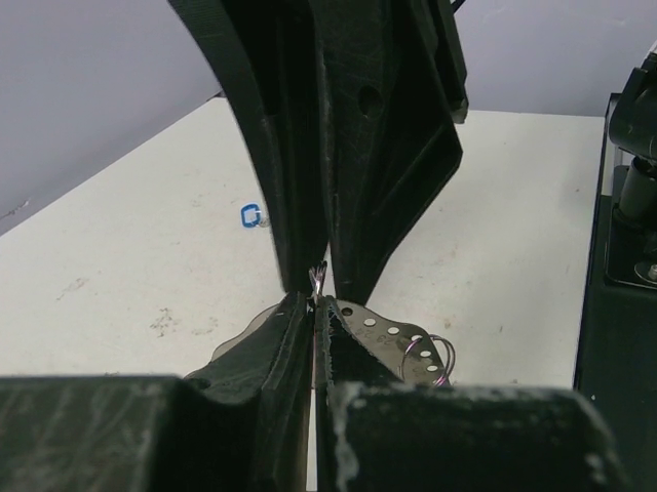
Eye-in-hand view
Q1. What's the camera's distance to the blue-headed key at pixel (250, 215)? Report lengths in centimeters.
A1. 54.7 centimeters, roughly.

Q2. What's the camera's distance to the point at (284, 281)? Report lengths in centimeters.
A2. 17.6 centimeters, roughly.

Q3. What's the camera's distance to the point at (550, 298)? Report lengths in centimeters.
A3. 38.0 centimeters, roughly.

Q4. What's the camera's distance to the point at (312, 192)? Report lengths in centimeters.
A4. 16.8 centimeters, roughly.

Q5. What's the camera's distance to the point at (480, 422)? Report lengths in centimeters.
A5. 3.1 centimeters, roughly.

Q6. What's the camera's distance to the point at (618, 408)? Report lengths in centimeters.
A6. 29.8 centimeters, roughly.

